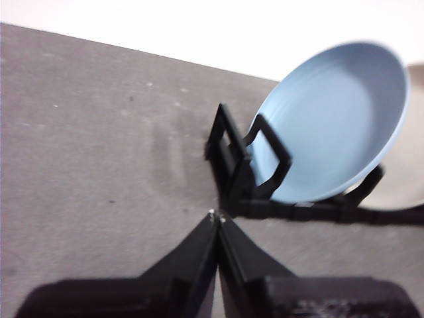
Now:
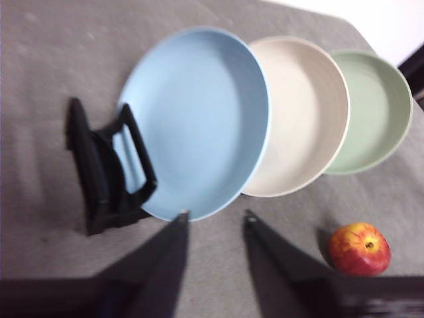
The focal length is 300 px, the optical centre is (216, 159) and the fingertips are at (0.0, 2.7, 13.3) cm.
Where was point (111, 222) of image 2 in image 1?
[243, 208]
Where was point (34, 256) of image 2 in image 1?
[177, 219]
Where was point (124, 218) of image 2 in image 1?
[254, 209]
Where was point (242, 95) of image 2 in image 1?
[375, 98]
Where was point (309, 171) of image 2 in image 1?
out of view
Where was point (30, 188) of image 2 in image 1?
[177, 176]
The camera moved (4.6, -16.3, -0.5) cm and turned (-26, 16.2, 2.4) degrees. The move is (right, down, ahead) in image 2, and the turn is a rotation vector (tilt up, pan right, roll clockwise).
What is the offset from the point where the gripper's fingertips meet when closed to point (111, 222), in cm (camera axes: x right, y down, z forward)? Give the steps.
In image 1: (243, 208)
Lens distortion: small
Corrected for the turn = (243, 208) rotated by (26, -16.2, -2.4) degrees = (154, 68)
Disparity in y = 68 - 222 = -154 px
Pixels from centre = 68 - 159 = -91 px
Depth = (focal length * move down - pixels from centre * move ahead) / disparity = (300 * (-16.3) - (-91) * (-0.5)) / (-154) = (-4890 - 45.5) / (-154) = -4935.5 / (-154) = 32.0 cm
Right of the camera = (x - centre x) * depth / focal length = (111 - 216) * 32.0 / 300 = -11.2 cm
Down from the camera = (y - centre y) * depth / focal length = (222 - 159) * 32.0 / 300 = 6.7 cm
Offset = (right, down, depth) - fingertips = (-11.2, 6.7, 32.0) - (0.0, 2.7, 13.3) = (-11.2, 4.0, 18.7) cm
Between the fingers? no
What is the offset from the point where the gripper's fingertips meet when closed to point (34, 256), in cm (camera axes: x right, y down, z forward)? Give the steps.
In image 1: (177, 219)
Lens distortion: small
Corrected for the turn = (177, 219) rotated by (26, -16.2, -2.4) degrees = (82, 82)
Disparity in y = 82 - 256 = -174 px
Pixels from centre = 82 - 159 = -77 px
Depth = (focal length * move down - pixels from centre * move ahead) / disparity = (300 * (-16.3) - (-77) * (-0.5)) / (-174) = (-4890 - 38.5) / (-174) = -4928.5 / (-174) = 28.3 cm
Right of the camera = (x - centre x) * depth / focal length = (34 - 216) * 28.3 / 300 = -17.2 cm
Down from the camera = (y - centre y) * depth / focal length = (256 - 159) * 28.3 / 300 = 9.2 cm
Offset = (right, down, depth) - fingertips = (-17.2, 9.2, 28.3) - (0.0, 2.7, 13.3) = (-17.2, 6.5, 15.0) cm
Between the fingers? no
